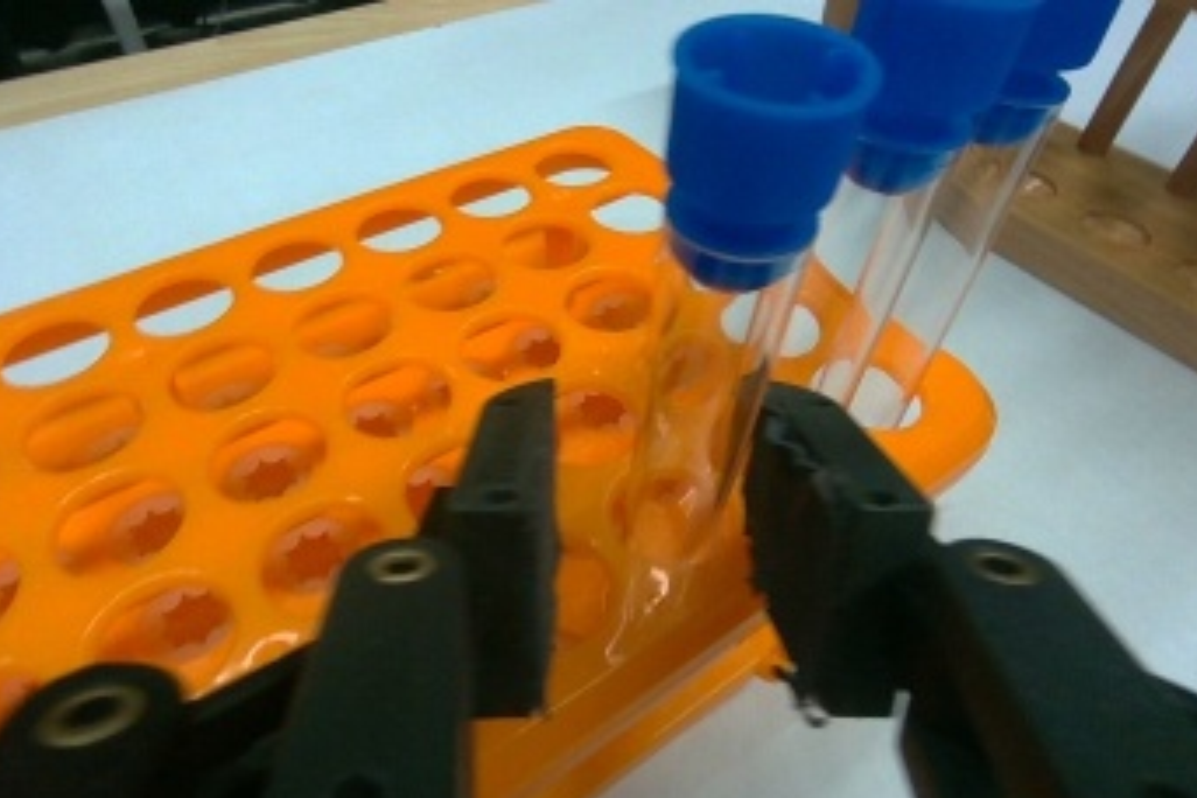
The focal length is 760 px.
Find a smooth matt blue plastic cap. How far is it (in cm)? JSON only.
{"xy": [778, 78], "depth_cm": 6.2}
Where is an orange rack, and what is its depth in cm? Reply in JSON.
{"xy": [134, 453], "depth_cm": 12.0}
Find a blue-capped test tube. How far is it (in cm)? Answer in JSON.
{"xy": [988, 173], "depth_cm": 9.6}
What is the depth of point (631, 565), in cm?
10.7
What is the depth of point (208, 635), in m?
0.10
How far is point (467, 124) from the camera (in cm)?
29.1
